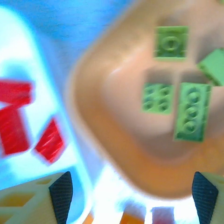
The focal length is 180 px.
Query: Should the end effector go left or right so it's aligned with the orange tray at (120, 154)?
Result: left
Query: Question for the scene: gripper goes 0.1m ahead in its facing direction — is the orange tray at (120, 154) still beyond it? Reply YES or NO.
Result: NO
